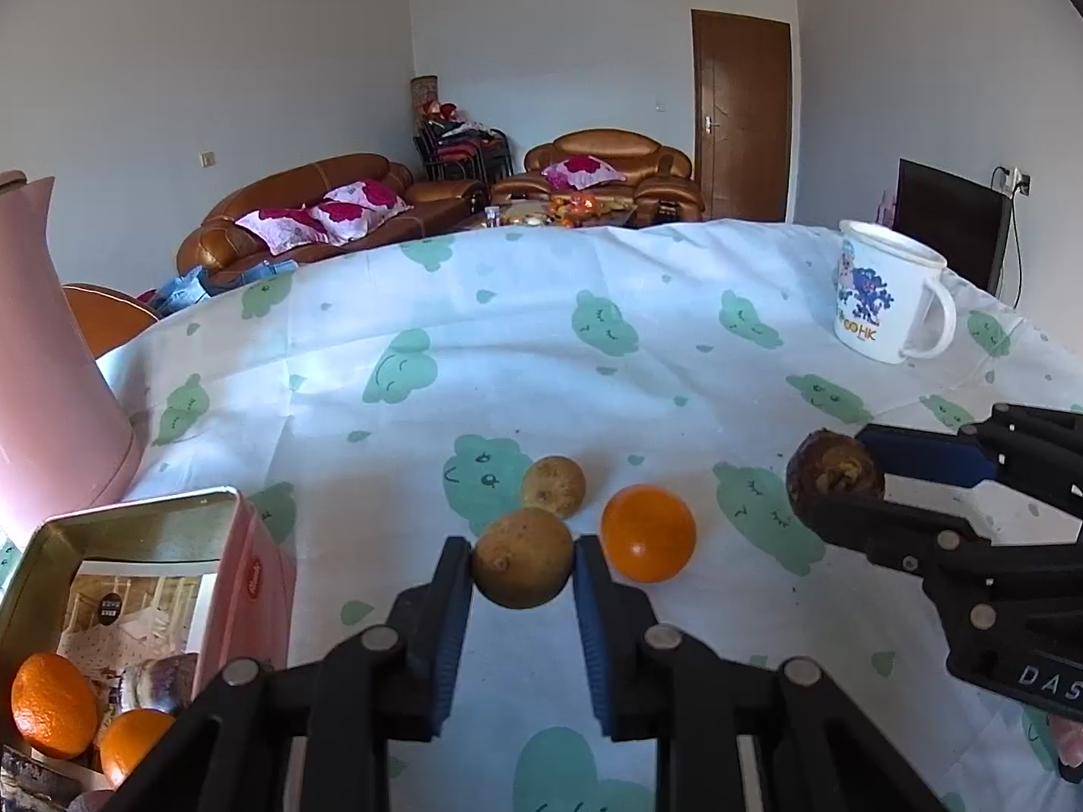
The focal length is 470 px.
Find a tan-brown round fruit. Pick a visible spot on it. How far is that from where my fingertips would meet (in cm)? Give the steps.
Where the fingertips would meet: at (521, 553), depth ≈ 13.1 cm
Tan-brown round fruit: at (524, 552), depth ≈ 10.7 cm
Ahead = object depth - fingertip depth = 10.7 - 13.1 = -2.4 cm
Right of the fingertips ≈ 0.1 cm
Down from the fingertips ≈ -0.7 cm
Straight-line distance = sqrt(ahead^2 + right^2 + down^2) = sqrt((-2.4)^2 + 0.1^2 + (-0.7)^2) = 2.5 cm
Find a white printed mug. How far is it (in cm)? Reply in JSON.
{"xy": [887, 288], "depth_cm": 25.1}
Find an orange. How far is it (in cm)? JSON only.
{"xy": [646, 531], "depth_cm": 15.3}
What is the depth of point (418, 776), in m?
0.110
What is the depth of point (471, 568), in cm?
11.0
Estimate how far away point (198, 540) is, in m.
0.165
